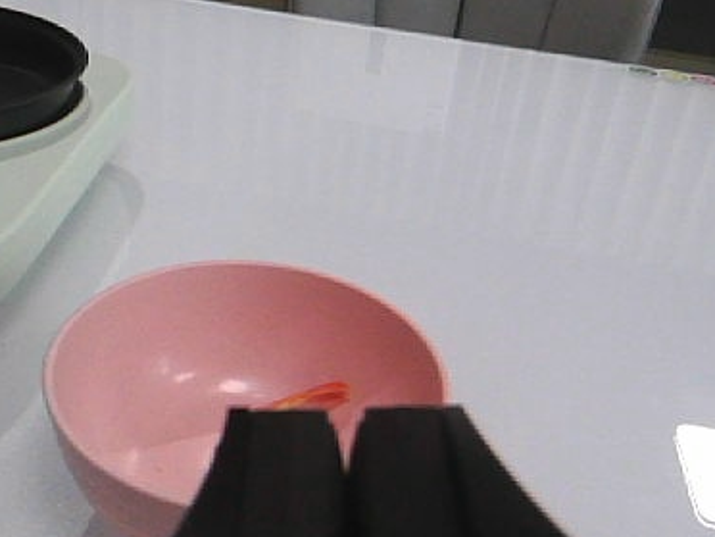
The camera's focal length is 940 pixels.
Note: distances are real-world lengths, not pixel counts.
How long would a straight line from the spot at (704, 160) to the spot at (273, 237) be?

35.2 cm

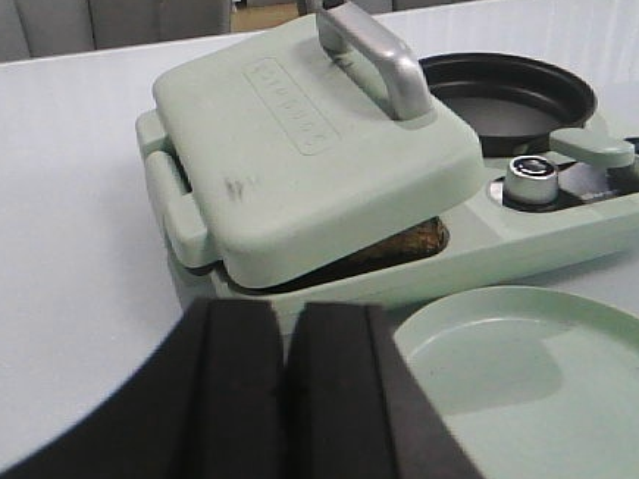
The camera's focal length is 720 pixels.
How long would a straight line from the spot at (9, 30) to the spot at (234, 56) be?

84.7 cm

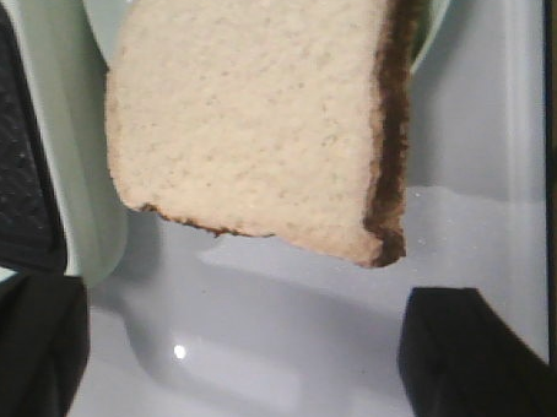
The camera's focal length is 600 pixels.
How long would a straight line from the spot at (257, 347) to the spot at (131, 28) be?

15.8 cm

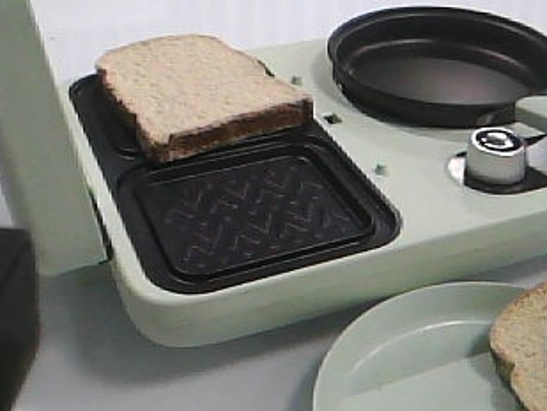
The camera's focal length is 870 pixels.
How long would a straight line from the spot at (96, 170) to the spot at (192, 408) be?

14.7 cm

